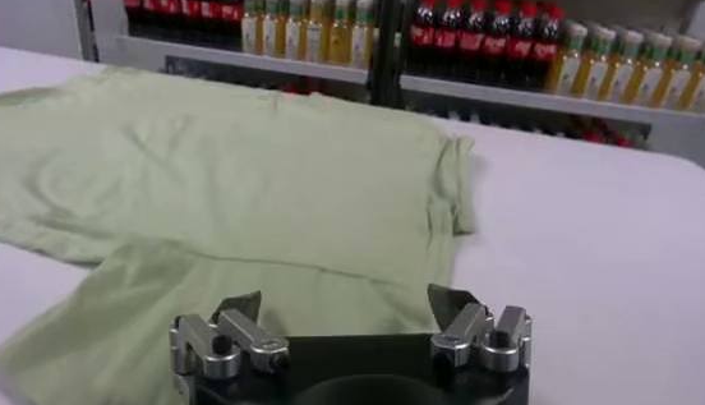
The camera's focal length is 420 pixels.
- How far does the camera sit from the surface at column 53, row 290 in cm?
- roughly 25.5 cm
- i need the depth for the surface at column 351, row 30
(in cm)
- roughly 131.0 cm
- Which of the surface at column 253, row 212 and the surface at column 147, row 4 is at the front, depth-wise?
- the surface at column 253, row 212
